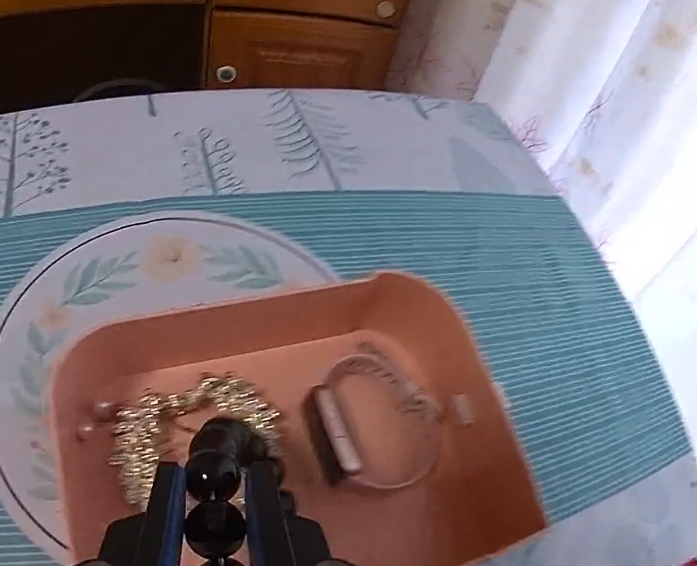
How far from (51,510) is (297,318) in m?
0.15

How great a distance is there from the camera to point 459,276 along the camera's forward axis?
0.34 m

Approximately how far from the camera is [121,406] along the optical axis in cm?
21.7

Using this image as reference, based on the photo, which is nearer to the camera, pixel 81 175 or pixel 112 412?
pixel 112 412

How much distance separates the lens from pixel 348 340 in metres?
0.28

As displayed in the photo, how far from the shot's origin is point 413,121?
0.44 m

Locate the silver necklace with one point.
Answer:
[147, 421]

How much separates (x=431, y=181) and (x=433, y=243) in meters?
0.07

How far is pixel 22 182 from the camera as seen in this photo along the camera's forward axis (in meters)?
0.28

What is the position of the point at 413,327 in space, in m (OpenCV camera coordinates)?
(0.034, 0.022, 0.260)

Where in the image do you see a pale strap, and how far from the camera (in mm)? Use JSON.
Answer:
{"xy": [359, 430], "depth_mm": 248}

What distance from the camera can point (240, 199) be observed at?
323 millimetres

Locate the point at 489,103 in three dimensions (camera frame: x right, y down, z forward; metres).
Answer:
(0.227, -0.273, 0.719)

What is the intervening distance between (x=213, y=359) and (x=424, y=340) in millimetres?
109

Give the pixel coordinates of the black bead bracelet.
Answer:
(217,528)

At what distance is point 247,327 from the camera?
9.23 inches

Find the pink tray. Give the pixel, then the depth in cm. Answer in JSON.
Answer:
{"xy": [489, 398], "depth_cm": 22.7}

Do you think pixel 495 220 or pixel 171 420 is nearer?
pixel 171 420

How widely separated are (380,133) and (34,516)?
0.37m

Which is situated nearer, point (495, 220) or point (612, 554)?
point (612, 554)

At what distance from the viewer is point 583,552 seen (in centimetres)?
24.4
